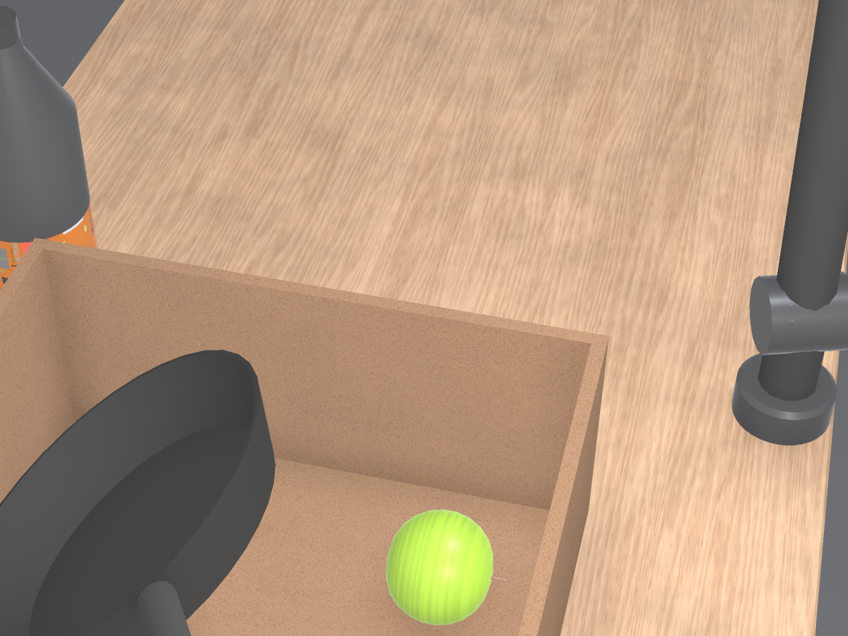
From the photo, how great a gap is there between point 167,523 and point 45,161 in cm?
28.3

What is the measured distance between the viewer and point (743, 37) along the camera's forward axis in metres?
1.665

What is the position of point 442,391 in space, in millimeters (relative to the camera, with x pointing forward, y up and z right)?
(1144, -50, 12)

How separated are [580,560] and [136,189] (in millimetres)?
552

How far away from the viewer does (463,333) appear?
1.103 meters

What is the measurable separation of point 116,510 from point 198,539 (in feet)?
0.600

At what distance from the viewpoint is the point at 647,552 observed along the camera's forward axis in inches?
46.14

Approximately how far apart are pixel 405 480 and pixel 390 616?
0.121 meters

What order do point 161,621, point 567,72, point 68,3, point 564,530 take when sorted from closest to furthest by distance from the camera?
point 161,621
point 564,530
point 567,72
point 68,3

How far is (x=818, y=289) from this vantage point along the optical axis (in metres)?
1.168

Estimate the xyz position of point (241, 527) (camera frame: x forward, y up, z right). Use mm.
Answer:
(932, -117, -102)

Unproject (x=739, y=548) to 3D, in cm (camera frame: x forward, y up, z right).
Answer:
(117.6, -16.2, 22.2)

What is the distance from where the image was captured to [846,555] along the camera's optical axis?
2.114m

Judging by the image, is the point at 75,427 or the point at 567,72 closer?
the point at 75,427

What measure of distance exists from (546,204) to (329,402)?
37.0 centimetres

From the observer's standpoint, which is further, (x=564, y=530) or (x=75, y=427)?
(x=75, y=427)

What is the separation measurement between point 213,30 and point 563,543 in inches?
33.22

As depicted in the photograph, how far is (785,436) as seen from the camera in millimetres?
1239

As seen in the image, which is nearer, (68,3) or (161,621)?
(161,621)

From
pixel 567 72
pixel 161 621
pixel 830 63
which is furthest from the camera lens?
pixel 567 72

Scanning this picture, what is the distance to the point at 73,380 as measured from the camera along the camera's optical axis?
48.34 inches

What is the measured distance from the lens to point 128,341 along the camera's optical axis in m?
1.186

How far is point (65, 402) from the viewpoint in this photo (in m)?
1.234
